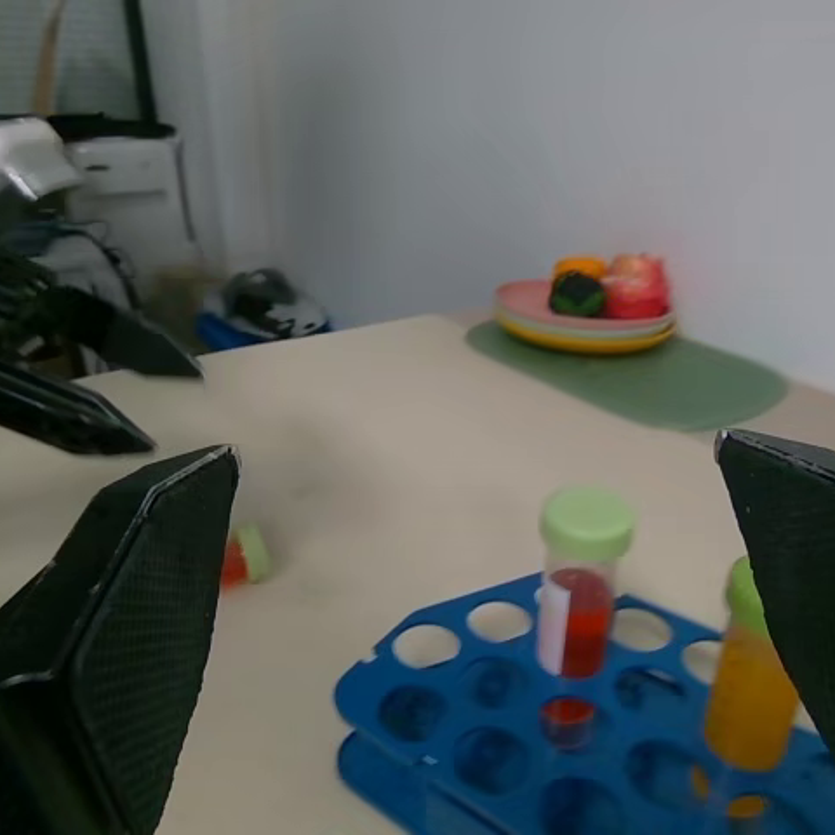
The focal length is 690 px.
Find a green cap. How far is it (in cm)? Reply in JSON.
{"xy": [587, 521], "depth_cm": 25.0}
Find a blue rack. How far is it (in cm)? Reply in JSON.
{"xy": [447, 752], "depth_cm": 24.4}
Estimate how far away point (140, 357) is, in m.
0.340
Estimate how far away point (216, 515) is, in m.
0.090
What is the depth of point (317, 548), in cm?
41.7
